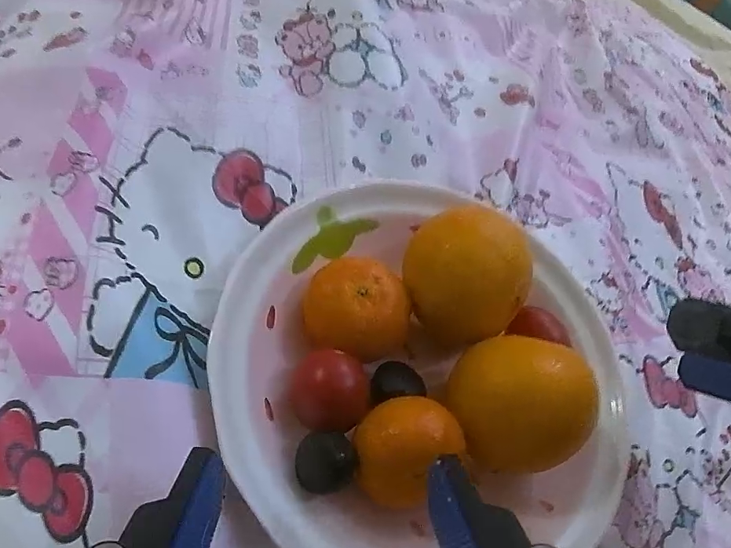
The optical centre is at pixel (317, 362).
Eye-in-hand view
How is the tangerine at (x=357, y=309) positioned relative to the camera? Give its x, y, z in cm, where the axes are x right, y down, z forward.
1.3, -1.2, 18.5
